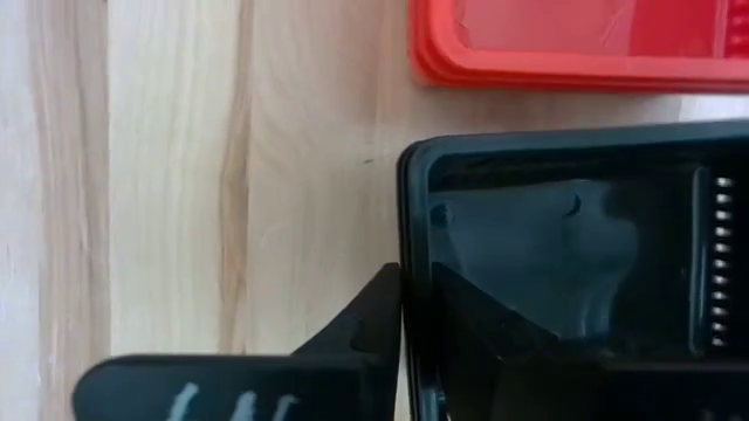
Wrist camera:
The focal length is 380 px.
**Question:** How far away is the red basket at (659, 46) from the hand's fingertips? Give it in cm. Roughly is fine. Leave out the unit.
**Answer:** 14

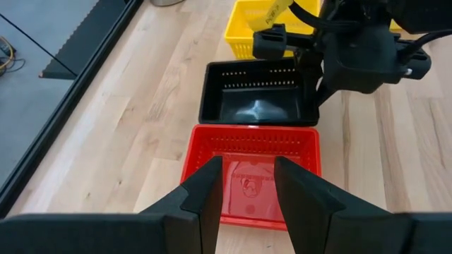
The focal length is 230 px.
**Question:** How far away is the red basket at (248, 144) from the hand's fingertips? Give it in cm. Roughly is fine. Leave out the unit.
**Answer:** 20

